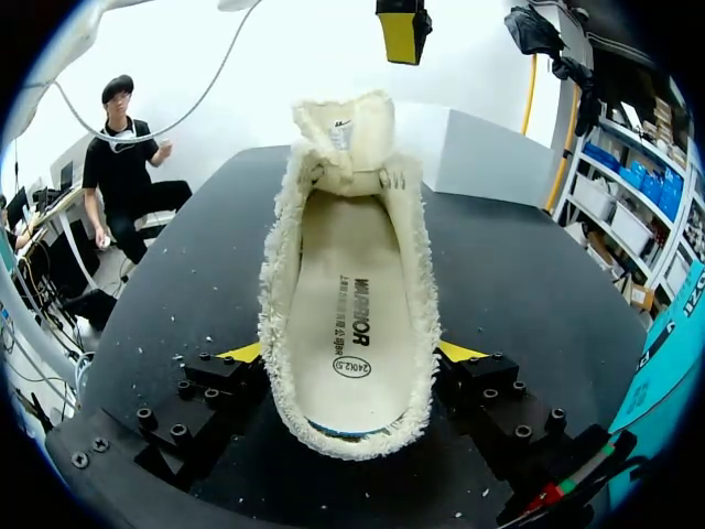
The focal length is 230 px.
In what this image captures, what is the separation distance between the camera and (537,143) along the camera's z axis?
30.1 centimetres

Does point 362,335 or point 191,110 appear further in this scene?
point 191,110

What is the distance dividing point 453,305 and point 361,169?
0.398 feet

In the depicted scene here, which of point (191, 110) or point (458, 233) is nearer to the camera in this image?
point (458, 233)

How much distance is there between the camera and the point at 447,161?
323 millimetres

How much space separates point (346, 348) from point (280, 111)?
1.457 m

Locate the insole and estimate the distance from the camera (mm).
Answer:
(350, 320), 121 mm

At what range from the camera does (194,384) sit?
63 mm

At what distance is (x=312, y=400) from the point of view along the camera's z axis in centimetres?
8.3

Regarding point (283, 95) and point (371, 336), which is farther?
point (283, 95)

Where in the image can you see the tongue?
(344, 126)

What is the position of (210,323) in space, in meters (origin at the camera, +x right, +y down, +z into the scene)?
(-0.097, 0.042, 0.133)

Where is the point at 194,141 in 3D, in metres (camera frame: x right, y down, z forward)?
(-1.051, -0.793, 1.112)

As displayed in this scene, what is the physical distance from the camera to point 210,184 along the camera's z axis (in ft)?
1.092

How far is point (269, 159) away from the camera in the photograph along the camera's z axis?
1.474ft

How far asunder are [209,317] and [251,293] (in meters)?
0.037

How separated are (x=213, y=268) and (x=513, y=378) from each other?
216 mm

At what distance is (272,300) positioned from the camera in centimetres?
9.3

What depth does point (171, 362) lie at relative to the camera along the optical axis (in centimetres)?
10.4
